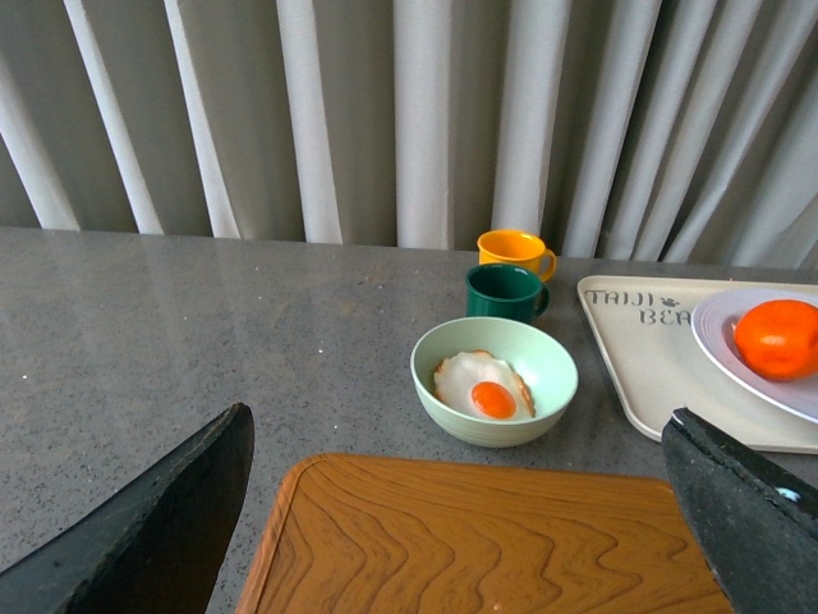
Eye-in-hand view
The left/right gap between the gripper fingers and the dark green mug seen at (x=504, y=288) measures 9.1 cm right.
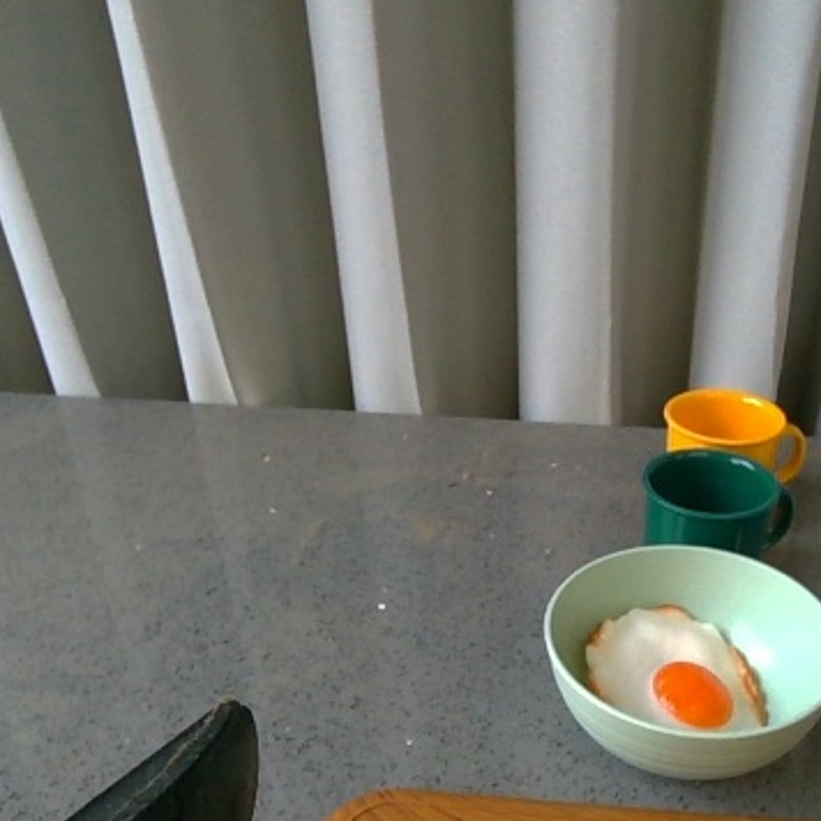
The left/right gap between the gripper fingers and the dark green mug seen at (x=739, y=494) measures 10.7 cm right.
